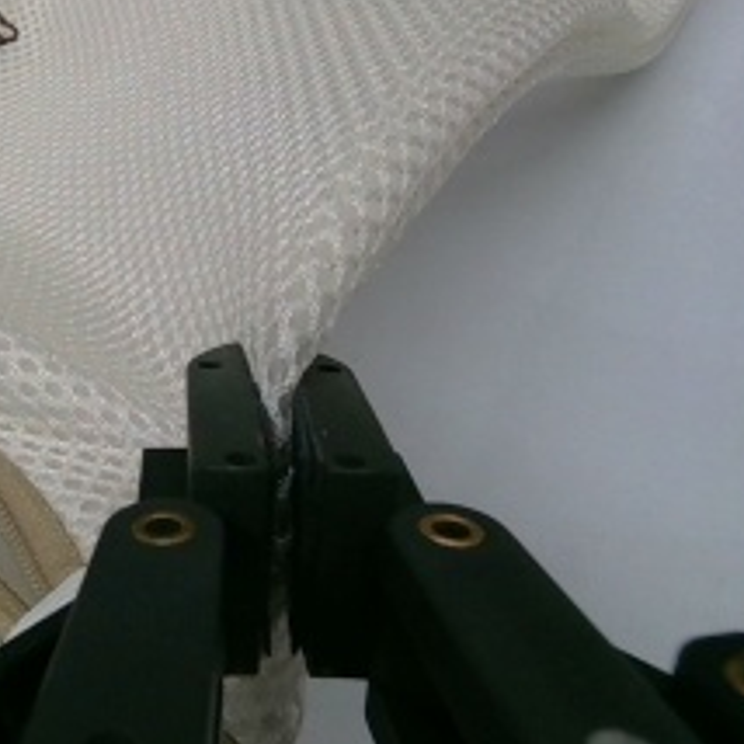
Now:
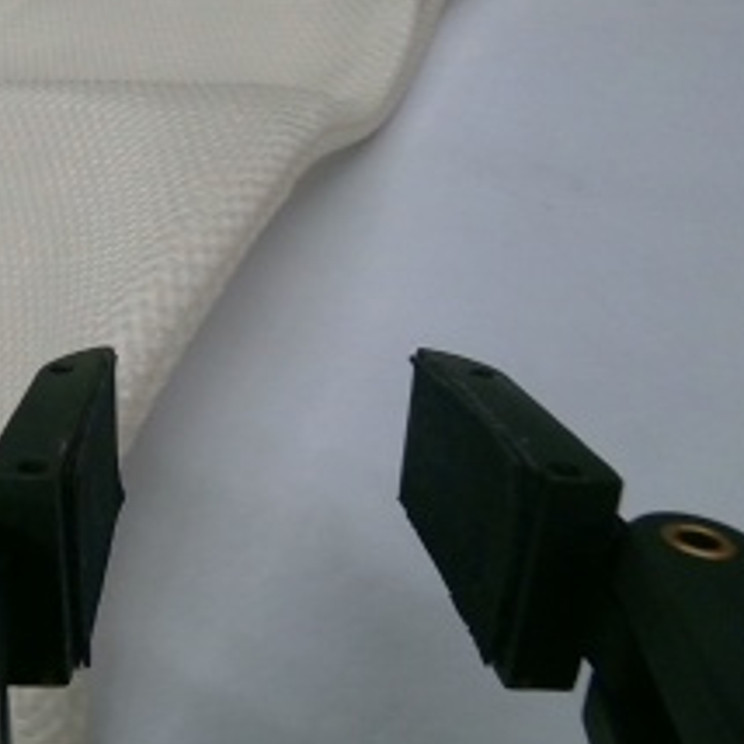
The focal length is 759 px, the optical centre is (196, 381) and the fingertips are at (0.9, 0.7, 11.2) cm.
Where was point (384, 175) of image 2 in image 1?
[628, 142]
